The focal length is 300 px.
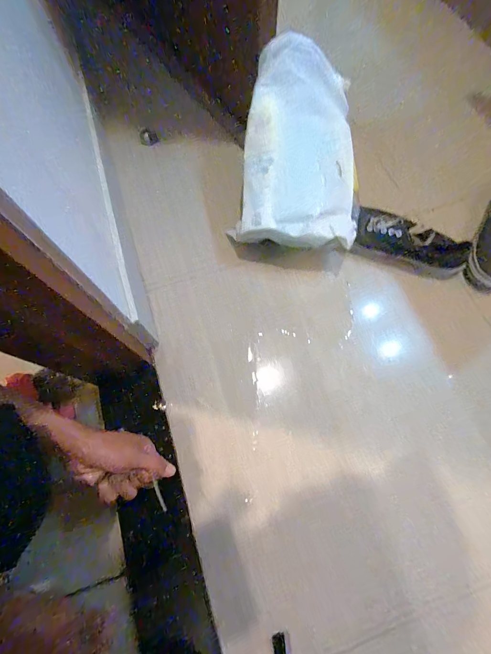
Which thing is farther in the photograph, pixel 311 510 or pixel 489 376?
pixel 489 376

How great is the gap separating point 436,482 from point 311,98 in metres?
0.756

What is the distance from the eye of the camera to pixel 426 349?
0.638m

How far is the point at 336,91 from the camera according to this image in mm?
563

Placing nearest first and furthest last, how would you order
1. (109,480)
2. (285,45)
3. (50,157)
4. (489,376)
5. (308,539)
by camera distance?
1. (50,157)
2. (109,480)
3. (308,539)
4. (285,45)
5. (489,376)

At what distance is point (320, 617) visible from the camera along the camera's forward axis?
0.404 meters

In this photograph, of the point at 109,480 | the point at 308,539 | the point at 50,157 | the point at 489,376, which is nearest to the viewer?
the point at 50,157

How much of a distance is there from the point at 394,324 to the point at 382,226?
20.9cm

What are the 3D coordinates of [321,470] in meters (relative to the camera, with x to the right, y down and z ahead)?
(0.124, 0.236, 0.483)

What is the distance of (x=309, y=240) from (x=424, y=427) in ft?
1.434

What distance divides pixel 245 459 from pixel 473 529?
1.305 ft

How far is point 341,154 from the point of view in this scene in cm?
54.8

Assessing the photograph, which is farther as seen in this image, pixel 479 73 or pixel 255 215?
pixel 479 73

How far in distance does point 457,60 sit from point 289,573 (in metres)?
1.041

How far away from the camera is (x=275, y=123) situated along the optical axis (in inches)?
21.03

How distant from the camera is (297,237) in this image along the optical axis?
52.3cm

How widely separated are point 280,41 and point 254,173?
0.233 m

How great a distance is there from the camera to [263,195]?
529 mm

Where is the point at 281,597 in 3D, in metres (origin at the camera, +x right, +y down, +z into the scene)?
(0.051, 0.382, 0.418)

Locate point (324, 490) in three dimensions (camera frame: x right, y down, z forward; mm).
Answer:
(127, 261, 473)

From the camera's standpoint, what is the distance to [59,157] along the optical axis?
304mm

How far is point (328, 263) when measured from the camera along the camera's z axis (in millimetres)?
593

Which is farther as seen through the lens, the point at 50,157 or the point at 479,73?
the point at 479,73
